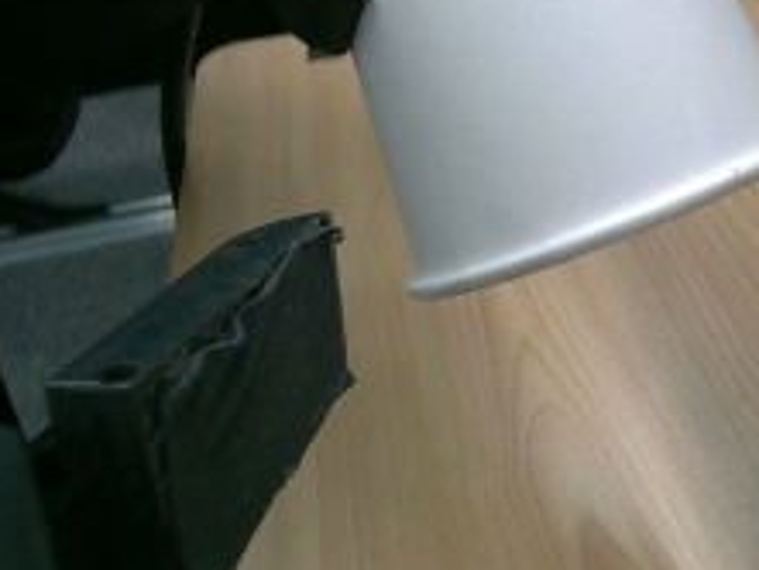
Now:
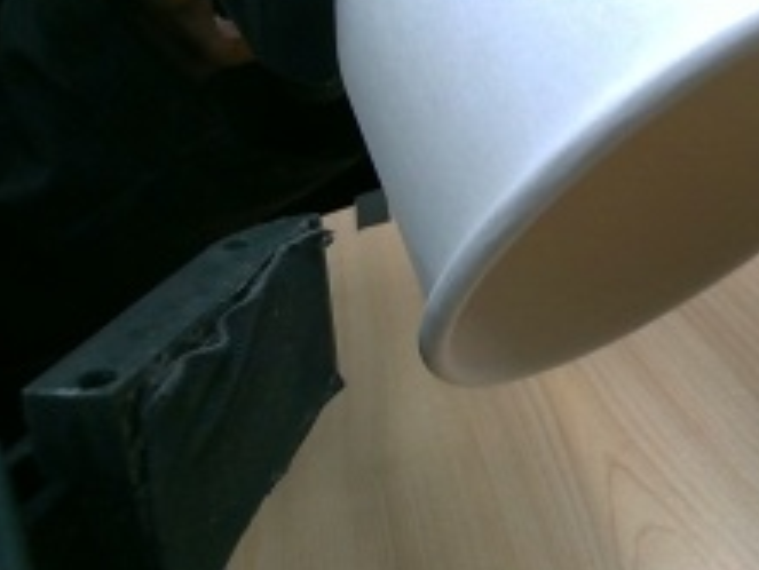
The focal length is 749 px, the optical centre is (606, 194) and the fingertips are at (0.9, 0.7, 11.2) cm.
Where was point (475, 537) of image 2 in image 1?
[389, 389]
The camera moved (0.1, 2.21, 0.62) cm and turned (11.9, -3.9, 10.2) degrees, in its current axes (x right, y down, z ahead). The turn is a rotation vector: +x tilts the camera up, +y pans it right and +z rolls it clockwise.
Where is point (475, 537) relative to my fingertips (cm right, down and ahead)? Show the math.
Match in image 1: (389, 389)
Lens distortion: small
Without the rotation = (389, 389) rotated by (-11.9, 3.9, -10.2) degrees = (482, 596)
Shift in y = 596 - 537 = 59 px
Pixels from centre = 596 - 194 = 402 px
Depth = (focal length * move down - pixels from centre * move ahead) / shift = (749 * 2.21 - 402 * 0.62) / 59 = (1655.29 - 249.24) / 59 = 1406.05 / 59 = 23.8 cm
Right of the camera = (x - centre x) * depth / focal length = (475 - 606) * 23.8 / 749 = -4.2 cm
Down from the camera = (y - centre y) * depth / focal length = (537 - 194) * 23.8 / 749 = 10.9 cm
Offset = (right, down, depth) - fingertips = (-4.2, 10.9, 23.8) - (0.9, 0.7, 11.2) = (-5.1, 10.2, 12.6) cm
Would the fingertips close on that exact spot? no
